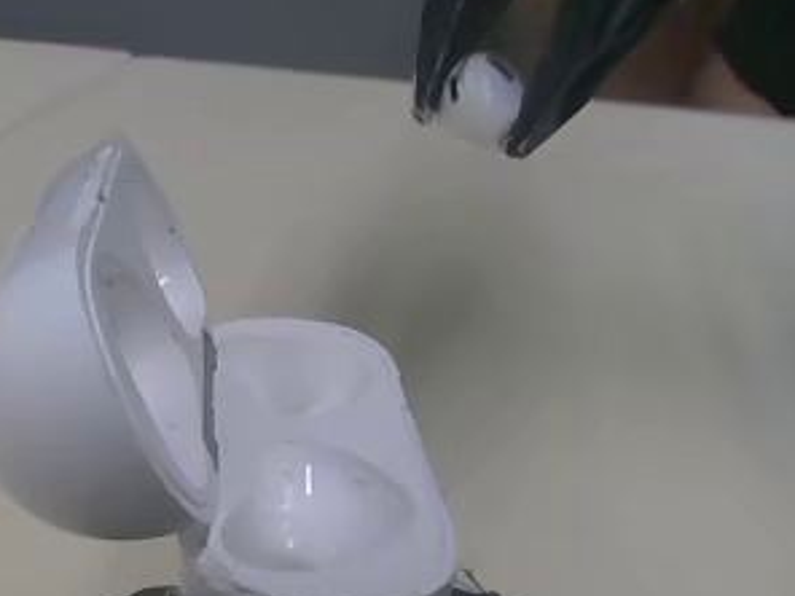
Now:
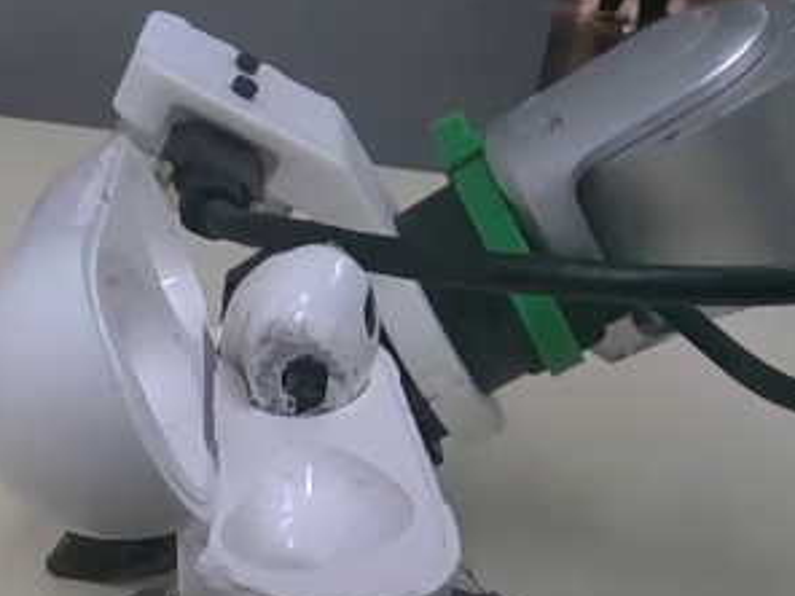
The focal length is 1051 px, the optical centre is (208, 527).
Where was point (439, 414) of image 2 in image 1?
hidden
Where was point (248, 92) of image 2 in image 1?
moved
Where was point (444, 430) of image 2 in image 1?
hidden
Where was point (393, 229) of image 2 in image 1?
moved
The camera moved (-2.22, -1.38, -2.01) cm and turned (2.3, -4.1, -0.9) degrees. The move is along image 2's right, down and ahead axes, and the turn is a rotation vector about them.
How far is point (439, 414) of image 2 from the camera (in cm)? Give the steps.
In image 1: hidden, so can't triangulate
Depth: about 23.5 cm
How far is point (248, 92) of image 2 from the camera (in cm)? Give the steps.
In image 1: it moved, so can't triangulate
Depth: about 20.8 cm
